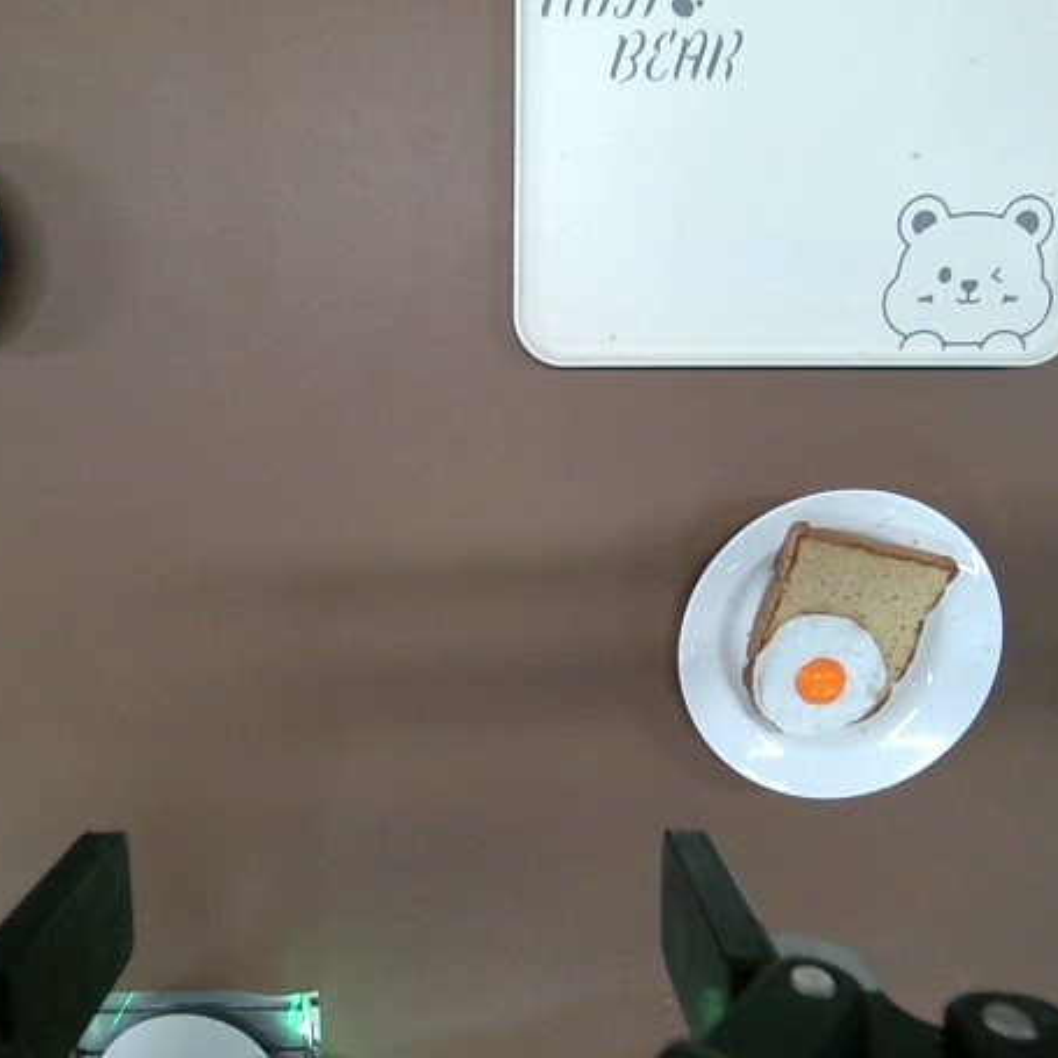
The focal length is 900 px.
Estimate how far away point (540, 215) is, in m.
0.582
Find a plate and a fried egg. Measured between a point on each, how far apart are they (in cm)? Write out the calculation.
Plate: pixel (884, 749), depth ≈ 63.4 cm
Fried egg: pixel (817, 673), depth ≈ 61.1 cm
Gap across the image ≈ 8.2 cm
Depth gap = 63.4 − 61.1 = 2.3 cm
Straight-line distance = √(gap across the image² + depth gap²) = √(8.2² + 2.3²) = 8.5 cm
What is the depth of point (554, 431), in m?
0.610
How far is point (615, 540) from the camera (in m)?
0.625
